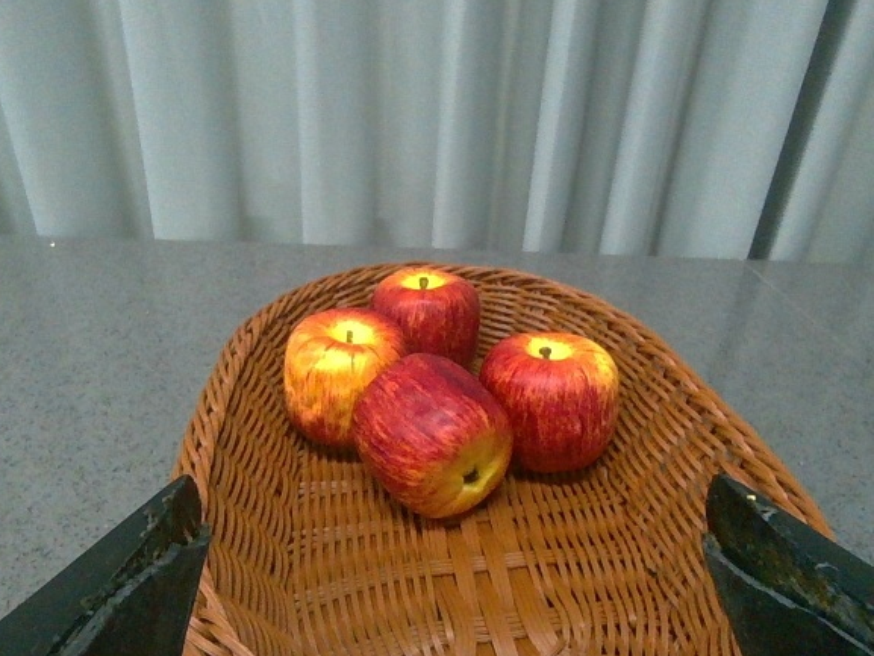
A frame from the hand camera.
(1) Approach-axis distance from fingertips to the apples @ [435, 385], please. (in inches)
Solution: Something like 5.9 in.
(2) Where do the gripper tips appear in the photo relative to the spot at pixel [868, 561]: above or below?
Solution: In the photo, the gripper tips are above the spot at pixel [868, 561].
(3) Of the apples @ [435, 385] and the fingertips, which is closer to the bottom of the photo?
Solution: The fingertips are nearer the bottom of the photo than the apples @ [435, 385].
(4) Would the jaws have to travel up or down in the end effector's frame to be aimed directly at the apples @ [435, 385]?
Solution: Move the gripper down.
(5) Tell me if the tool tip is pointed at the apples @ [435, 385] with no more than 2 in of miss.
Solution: Nope.
